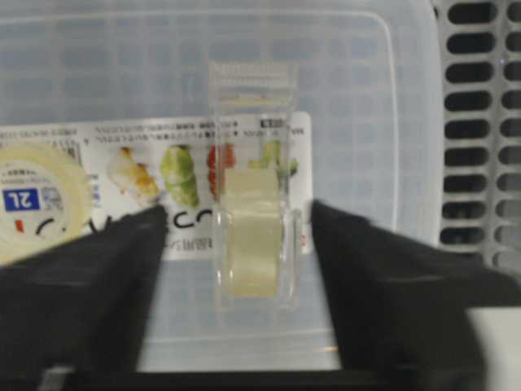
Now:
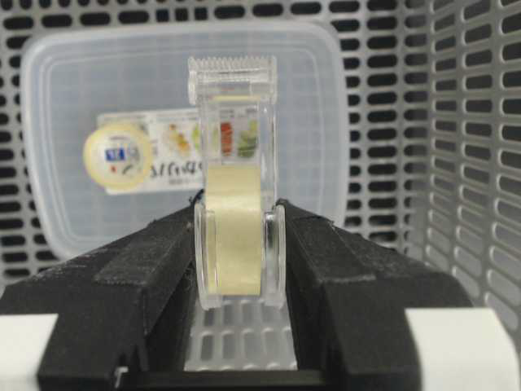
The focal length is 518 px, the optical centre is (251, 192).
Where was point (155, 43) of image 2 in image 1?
[96, 1]
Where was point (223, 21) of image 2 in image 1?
out of view
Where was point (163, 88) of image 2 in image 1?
[110, 82]
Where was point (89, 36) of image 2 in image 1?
out of view
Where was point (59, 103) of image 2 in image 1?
out of view
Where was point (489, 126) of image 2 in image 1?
out of view
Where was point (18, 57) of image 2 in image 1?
out of view
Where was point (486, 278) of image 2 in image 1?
out of view
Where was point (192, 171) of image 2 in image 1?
hidden
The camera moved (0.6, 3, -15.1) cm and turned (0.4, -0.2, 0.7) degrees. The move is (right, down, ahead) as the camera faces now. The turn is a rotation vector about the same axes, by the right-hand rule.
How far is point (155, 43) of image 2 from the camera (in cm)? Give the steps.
Match in image 1: (96, 1)
Lens distortion: small
Corrected for the turn = (96, 1) rotated by (-0.4, 0.2, -0.7) degrees = (96, 7)
Parallax in x = 96 − 155 = -59 px
Pixels from centre = 96 − 251 = -155 px
Depth = (focal length × move right − pixels from centre × move ahead) / parallax = (518 × 0.6 − (-155) × (-15.1)) / (-59) = (310.8 − 2340.5) / (-59) = -2029.7 / (-59) = 34.4 cm
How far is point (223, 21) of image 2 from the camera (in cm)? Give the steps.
Match in image 1: out of view, so can't triangulate
Estimated depth ≈ 33.9 cm
